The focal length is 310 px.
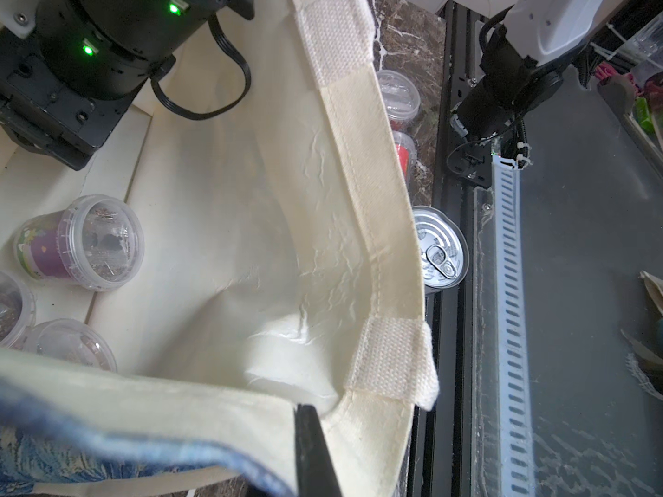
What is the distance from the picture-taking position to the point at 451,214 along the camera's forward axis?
1.416 feet

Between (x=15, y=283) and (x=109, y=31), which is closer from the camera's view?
(x=109, y=31)

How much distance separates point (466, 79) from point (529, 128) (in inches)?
5.06

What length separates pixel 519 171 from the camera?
0.508 metres

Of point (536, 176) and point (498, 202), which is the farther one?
point (536, 176)

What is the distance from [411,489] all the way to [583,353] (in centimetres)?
27.1

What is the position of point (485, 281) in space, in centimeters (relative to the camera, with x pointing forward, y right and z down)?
(40.6, 18.3, 3.7)

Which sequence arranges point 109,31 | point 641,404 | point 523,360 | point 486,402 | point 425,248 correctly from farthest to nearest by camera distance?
1. point 641,404
2. point 523,360
3. point 486,402
4. point 425,248
5. point 109,31

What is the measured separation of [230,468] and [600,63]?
91.5cm

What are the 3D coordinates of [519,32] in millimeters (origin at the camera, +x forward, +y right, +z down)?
(348, 192, -211)

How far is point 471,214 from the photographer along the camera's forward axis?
0.441 m

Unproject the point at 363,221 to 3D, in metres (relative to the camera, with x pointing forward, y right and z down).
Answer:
(0.176, 0.017, -0.014)

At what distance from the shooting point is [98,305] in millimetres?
247

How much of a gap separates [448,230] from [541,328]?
200 mm

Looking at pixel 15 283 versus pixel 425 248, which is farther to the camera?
pixel 425 248

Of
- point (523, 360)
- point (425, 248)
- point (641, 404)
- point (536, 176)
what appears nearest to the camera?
point (425, 248)

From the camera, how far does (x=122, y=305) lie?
254 millimetres

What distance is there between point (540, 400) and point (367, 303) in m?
0.311

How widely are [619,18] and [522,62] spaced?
1.598 feet

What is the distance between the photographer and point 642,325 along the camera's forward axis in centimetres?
46.7

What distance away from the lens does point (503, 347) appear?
37.9 cm

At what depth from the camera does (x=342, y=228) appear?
18.2cm

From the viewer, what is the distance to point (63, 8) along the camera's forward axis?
0.127 meters
